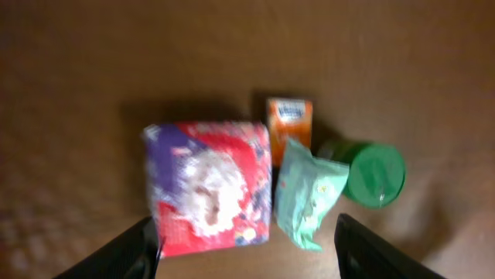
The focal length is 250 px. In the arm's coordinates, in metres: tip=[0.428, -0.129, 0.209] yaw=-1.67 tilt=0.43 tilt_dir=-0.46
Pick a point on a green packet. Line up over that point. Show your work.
Green packet: pixel (312, 177)
Spot straight below the gripper: (222, 166)
Error right in the image ≈ 0.087 m
Error up in the image ≈ -0.010 m
Image right, in the arm's axes = (cos(yaw), sin(yaw)) = (cos(-1.67), sin(-1.67)) = (-0.099, -0.995)
Image up, in the arm's axes = (-sin(yaw), cos(yaw)) = (0.995, -0.099)
Move = error right × image right + error up × image up = 0.087 × (-0.099, -0.995) + (-0.010) × (0.995, -0.099) = (-0.019, -0.086) m
Target = tip + move = (0.428, -0.129) + (-0.019, -0.086) = (0.409, -0.215) m
Distance to move = √((-0.019)² + (-0.086)²) = 0.088 m
Already lined up (within 0.02 m)? 0.088 ≥ 0.02, so no
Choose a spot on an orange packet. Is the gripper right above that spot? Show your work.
Orange packet: pixel (289, 119)
Spot straight below the gripper: (222, 166)
Error right in the image ≈ 0.078 m
Error up in the image ≈ 0.047 m
Image right, in the arm's axes = (cos(yaw), sin(yaw)) = (cos(-1.67), sin(-1.67)) = (-0.099, -0.995)
Image up, in the arm's axes = (-sin(yaw), cos(yaw)) = (0.995, -0.099)
Move = error right × image right + error up × image up = 0.078 × (-0.099, -0.995) + 0.047 × (0.995, -0.099) = (0.039, -0.082) m
Target = tip + move = (0.428, -0.129) + (0.039, -0.082) = (0.467, -0.211) m
Distance to move = √(0.039² + (-0.082)²) = 0.091 m
Lined up (within 0.02 m)? 0.091 ≥ 0.02, so no
